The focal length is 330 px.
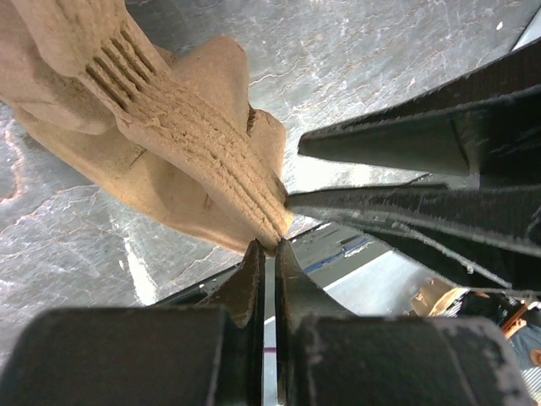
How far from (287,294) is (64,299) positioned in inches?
7.97

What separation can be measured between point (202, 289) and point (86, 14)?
0.244 metres

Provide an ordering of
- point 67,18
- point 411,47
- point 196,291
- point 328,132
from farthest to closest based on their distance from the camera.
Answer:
point 196,291, point 411,47, point 328,132, point 67,18

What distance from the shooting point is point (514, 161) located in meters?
0.120

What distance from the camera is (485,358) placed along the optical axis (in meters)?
0.032

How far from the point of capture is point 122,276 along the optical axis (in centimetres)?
23.4

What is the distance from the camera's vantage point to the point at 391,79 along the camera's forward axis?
25.3cm

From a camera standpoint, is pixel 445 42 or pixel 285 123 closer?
pixel 285 123

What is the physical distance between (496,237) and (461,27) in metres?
0.249

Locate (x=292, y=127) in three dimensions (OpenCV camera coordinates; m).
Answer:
(0.012, -0.054, 0.232)

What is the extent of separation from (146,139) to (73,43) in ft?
0.090

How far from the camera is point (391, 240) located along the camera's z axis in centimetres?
13.0

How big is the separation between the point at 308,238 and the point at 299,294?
0.799 feet

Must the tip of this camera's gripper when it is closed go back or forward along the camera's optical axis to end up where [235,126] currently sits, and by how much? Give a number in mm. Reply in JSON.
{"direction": "back", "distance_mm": 45}

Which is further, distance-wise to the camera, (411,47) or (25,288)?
(411,47)

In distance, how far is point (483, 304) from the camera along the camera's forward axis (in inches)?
22.61

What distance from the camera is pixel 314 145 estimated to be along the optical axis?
0.436ft

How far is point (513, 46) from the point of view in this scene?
31.0cm

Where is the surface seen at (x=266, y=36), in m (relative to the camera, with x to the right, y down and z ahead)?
(-0.005, -0.093, 0.182)

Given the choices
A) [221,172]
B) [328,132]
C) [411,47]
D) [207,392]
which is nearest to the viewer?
[207,392]

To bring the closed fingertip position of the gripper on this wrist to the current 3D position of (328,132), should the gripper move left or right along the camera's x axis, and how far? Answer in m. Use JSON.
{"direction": "right", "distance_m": 0.022}

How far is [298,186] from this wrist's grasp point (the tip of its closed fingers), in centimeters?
13.1

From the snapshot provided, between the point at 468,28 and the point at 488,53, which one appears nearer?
the point at 468,28

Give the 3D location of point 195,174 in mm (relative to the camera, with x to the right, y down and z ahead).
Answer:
(-24, -9, 99)

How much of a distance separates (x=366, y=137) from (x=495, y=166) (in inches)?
2.13

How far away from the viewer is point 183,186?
5.68 inches

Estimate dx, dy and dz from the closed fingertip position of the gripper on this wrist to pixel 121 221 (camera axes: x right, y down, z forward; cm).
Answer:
(-9.5, -0.8, 5.7)
